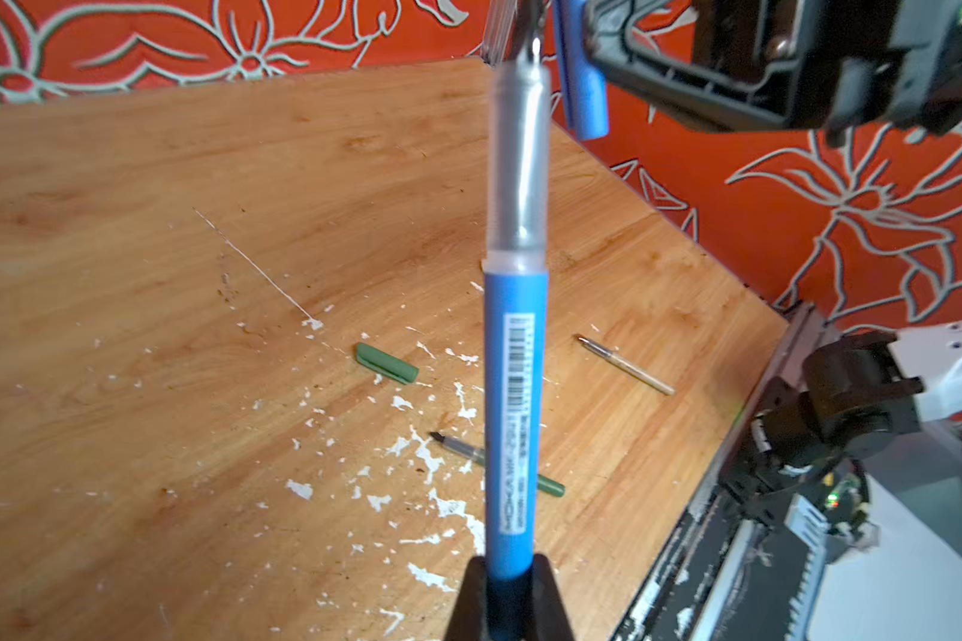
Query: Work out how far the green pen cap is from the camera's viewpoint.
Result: Approximately 35.9 cm
